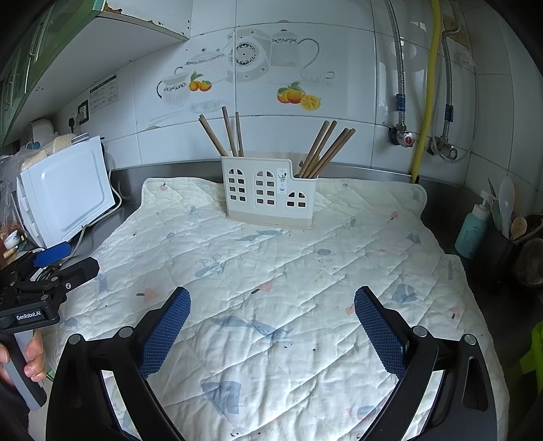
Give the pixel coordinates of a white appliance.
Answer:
[67, 190]

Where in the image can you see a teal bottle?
(471, 232)

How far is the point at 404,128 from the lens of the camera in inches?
13.97

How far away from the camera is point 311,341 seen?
215 millimetres

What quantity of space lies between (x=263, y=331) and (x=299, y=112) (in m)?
0.442

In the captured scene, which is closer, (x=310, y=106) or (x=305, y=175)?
(x=305, y=175)

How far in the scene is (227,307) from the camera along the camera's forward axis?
25.9 centimetres

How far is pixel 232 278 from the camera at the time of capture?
309 mm

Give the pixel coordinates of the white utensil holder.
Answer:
(270, 191)

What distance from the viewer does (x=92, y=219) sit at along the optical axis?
1.511 feet

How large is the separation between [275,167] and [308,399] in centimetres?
35.9

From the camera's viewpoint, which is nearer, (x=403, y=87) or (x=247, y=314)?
(x=247, y=314)

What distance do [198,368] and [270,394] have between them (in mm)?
83

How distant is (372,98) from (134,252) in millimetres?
618

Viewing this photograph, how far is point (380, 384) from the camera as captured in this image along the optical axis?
0.156m

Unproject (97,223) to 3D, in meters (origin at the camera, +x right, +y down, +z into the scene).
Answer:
(-0.547, -0.024, 0.491)

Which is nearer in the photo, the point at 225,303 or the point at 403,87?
the point at 225,303

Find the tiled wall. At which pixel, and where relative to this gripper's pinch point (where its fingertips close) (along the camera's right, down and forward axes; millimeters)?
(339, 85), offset (153, -364, 240)

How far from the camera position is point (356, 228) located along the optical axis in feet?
1.406

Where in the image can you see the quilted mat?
(271, 271)

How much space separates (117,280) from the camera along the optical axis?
28.6 cm

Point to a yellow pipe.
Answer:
(428,85)

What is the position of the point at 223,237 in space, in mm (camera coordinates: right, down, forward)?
(-92, 14, 400)
